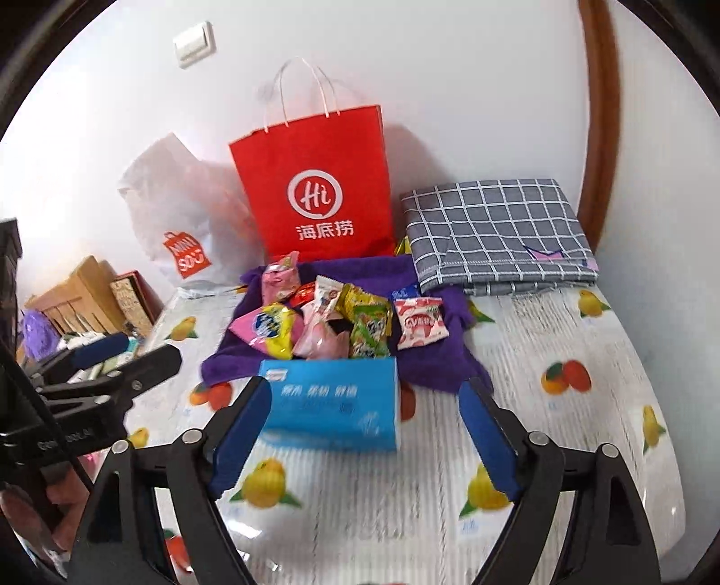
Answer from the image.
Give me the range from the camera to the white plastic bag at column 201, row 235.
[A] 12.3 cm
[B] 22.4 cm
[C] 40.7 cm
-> C
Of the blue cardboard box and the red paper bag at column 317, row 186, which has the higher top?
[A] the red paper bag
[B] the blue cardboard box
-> A
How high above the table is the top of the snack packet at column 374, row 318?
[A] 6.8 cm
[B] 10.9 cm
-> A
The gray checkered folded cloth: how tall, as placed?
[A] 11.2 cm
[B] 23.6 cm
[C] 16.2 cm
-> A
